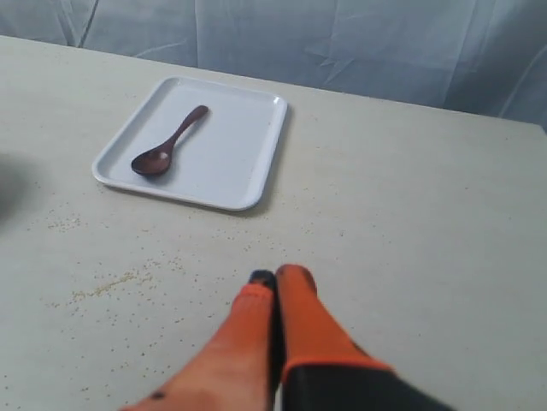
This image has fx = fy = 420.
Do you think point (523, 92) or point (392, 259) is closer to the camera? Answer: Point (392, 259) is closest.
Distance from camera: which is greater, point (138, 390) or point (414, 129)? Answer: Farther: point (414, 129)
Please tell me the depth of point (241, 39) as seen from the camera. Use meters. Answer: Roughly 0.774 metres.
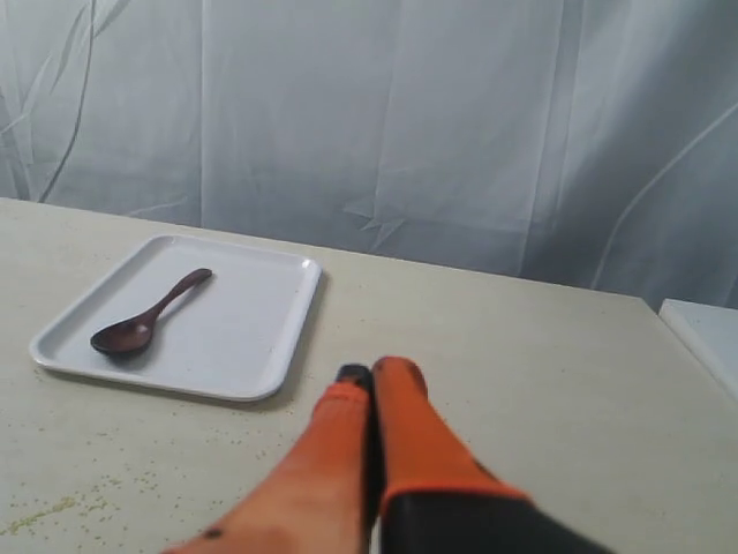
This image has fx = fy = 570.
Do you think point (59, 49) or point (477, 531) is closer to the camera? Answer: Point (477, 531) is closest.
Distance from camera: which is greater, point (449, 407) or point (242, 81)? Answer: Farther: point (242, 81)
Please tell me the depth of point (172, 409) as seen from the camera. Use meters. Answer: Roughly 0.409 metres.
